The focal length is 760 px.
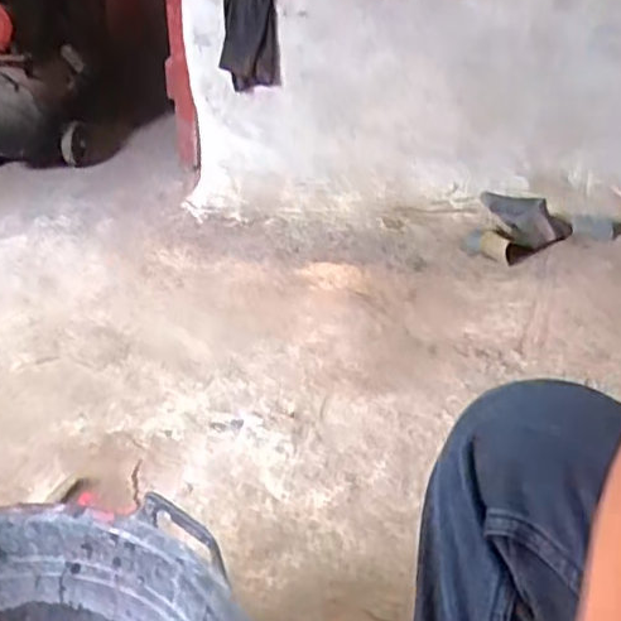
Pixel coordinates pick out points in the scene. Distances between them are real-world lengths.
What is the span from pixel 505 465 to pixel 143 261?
123.9 cm

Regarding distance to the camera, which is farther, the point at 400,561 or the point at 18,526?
the point at 400,561

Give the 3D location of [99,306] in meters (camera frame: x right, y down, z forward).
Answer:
(-0.394, -0.008, 1.406)

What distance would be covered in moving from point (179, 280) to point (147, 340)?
0.19m

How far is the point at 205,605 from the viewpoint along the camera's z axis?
61.8 centimetres

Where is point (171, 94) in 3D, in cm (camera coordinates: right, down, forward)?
(-33.6, -52.2, 182.7)

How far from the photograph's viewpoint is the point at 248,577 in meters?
0.85

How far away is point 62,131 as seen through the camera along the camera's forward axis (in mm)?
1920

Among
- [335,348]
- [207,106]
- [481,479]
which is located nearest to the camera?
[481,479]

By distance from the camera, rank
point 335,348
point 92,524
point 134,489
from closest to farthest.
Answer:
1. point 92,524
2. point 134,489
3. point 335,348

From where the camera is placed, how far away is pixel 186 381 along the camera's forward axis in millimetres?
1170

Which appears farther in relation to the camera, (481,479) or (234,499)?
(234,499)

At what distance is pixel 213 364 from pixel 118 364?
158 millimetres

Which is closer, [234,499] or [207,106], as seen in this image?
[234,499]

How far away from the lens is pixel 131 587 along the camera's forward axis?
68.0 centimetres

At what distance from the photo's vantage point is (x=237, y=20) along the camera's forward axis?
57.49 inches

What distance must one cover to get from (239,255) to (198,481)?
59.5 centimetres

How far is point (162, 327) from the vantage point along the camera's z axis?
52.19 inches

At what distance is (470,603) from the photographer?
1.365ft

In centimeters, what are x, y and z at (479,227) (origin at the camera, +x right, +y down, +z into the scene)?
(34.3, -16.8, 156.6)

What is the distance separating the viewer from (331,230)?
1595mm

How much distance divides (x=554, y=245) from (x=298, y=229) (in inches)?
19.97

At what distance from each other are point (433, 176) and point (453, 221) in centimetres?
10.3
